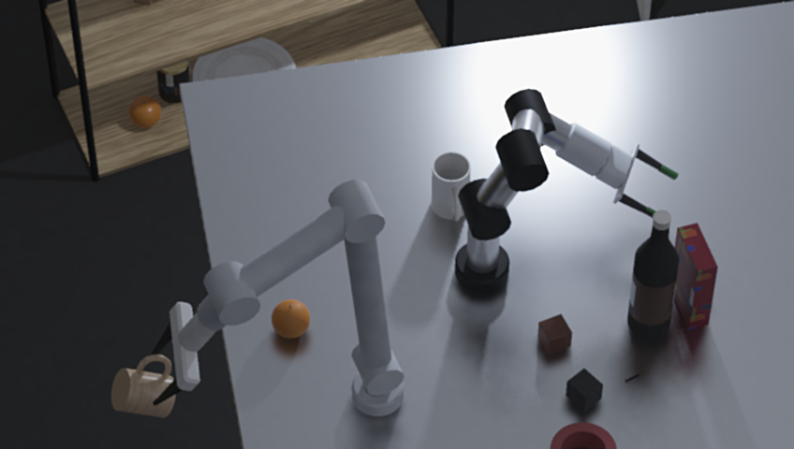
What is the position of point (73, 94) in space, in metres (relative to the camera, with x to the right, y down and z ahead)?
(-0.732, -0.296, 6.328)

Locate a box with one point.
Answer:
(695,276)

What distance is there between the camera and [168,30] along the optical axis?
6056 mm

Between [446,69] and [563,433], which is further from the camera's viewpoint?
[446,69]

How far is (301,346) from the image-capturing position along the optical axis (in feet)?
15.97

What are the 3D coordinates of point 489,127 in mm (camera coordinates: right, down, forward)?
(170, -179, 5166)

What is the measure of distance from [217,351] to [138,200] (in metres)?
0.45

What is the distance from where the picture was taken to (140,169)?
6.21 metres

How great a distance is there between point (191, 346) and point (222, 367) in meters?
1.50

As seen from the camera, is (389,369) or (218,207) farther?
(218,207)

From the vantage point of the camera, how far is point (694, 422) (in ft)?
15.67

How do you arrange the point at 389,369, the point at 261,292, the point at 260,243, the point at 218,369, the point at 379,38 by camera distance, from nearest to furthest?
the point at 261,292 < the point at 389,369 < the point at 260,243 < the point at 218,369 < the point at 379,38

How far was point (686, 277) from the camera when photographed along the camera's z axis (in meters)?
4.83

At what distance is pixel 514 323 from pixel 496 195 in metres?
0.26

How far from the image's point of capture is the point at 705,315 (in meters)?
4.87

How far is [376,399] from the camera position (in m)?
4.76

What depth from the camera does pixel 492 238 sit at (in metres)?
4.82

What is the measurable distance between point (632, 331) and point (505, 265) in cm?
25.3
